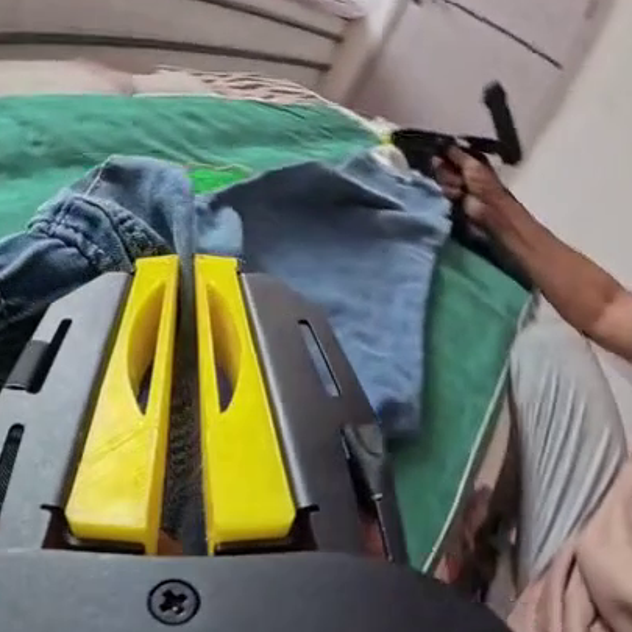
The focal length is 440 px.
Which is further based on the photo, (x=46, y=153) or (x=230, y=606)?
(x=46, y=153)

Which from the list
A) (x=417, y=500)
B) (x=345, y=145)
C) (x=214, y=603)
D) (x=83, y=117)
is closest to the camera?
(x=214, y=603)

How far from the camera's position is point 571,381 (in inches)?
30.84

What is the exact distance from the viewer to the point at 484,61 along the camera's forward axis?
3.106 meters

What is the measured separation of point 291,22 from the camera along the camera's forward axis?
2.687 meters

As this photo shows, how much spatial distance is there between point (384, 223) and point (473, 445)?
55.3 centimetres

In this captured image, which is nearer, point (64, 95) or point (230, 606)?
point (230, 606)

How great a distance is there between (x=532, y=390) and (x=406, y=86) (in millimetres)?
3347

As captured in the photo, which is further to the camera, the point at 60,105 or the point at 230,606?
the point at 60,105

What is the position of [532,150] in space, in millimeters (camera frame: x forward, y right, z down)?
(3299, 1833, -1252)

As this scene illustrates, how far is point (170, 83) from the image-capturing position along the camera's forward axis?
1123 millimetres

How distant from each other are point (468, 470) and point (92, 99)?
97.8 cm

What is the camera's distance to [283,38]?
108.19 inches

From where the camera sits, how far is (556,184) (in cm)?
319.4

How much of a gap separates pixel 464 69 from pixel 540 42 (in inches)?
26.35

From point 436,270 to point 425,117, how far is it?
118.76 inches

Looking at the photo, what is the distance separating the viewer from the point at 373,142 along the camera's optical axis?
1.598 m

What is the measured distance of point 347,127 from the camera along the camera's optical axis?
5.240ft

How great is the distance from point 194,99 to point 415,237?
67.7cm

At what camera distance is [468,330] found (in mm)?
906

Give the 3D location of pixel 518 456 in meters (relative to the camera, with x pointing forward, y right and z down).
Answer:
(0.818, 0.405, 0.271)

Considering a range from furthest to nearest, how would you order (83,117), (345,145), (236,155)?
(345,145), (236,155), (83,117)

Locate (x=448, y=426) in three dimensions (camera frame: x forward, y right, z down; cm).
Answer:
(66.5, 20.6, 16.7)
